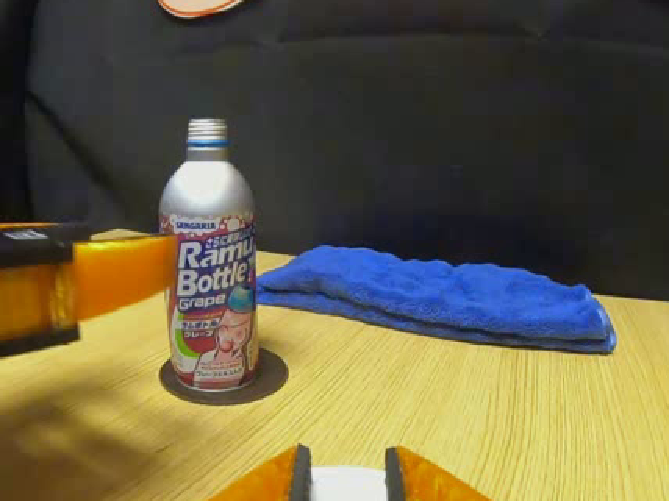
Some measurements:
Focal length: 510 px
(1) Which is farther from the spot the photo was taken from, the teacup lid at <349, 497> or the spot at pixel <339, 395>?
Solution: The spot at pixel <339, 395>
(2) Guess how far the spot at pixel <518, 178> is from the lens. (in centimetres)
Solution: ~50.9 centimetres
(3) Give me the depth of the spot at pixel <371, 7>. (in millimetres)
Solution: ~524 millimetres
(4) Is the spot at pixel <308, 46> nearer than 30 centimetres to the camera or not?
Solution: No
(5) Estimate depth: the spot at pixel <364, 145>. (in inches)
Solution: ~23.0 inches
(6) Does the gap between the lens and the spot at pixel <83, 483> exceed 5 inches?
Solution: Yes
